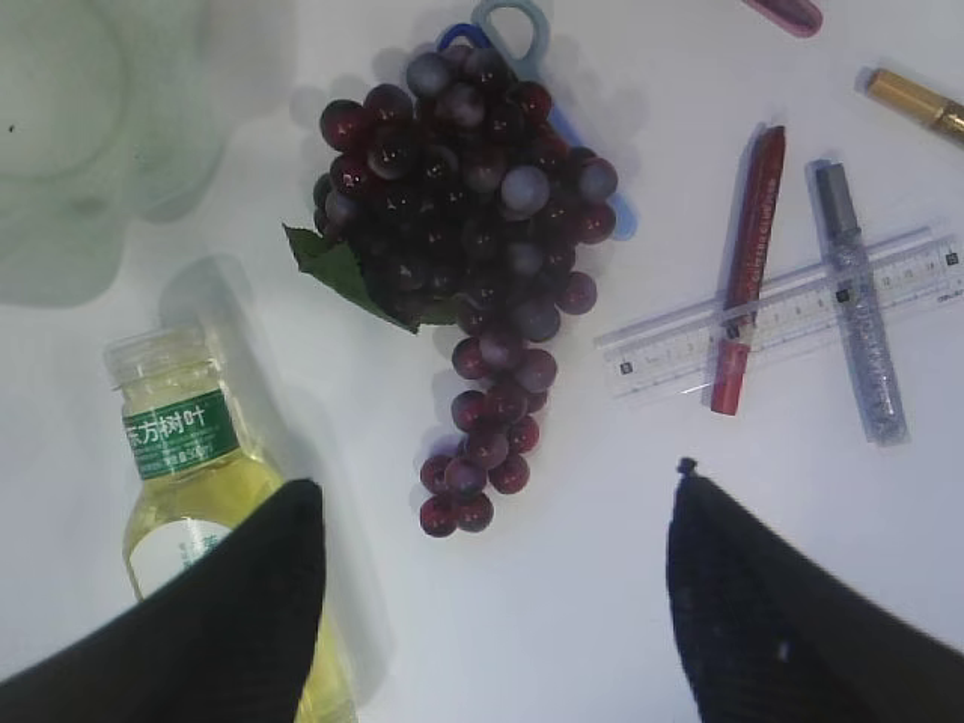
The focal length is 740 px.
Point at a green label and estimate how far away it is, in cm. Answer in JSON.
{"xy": [189, 433], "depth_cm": 30.7}
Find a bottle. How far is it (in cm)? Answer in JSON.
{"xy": [205, 482], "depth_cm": 30.4}
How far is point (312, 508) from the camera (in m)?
0.11
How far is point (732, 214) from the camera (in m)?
0.34
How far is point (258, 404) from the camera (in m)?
0.35
